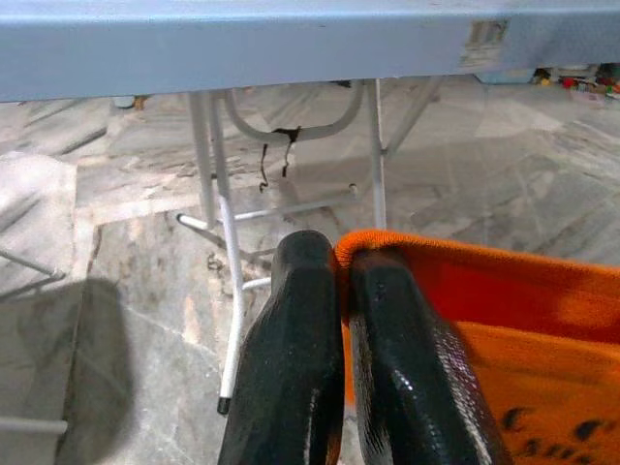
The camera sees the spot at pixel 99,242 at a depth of 107.3 centimeters.
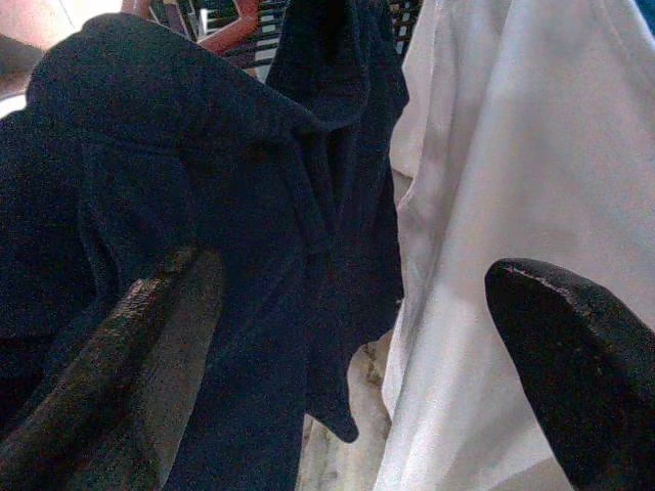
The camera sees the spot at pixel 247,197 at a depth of 14.5 centimeters.
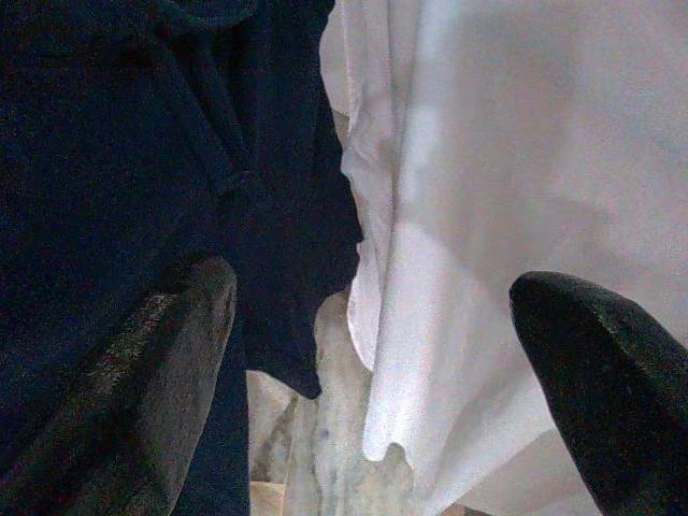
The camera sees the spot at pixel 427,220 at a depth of 24.2 centimeters.
